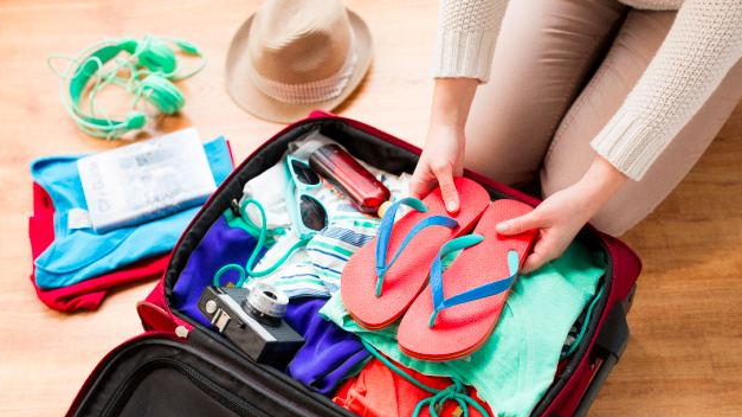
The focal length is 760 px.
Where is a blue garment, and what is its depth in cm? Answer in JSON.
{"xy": [105, 245], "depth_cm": 125.4}
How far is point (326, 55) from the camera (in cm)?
132.4
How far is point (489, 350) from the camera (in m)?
0.93
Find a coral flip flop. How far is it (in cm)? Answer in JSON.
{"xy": [466, 289], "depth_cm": 98.6}
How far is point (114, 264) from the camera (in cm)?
123.3
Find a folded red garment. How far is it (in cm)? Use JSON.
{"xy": [402, 402], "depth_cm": 94.1}
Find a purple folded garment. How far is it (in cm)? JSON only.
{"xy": [302, 313], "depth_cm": 99.9}
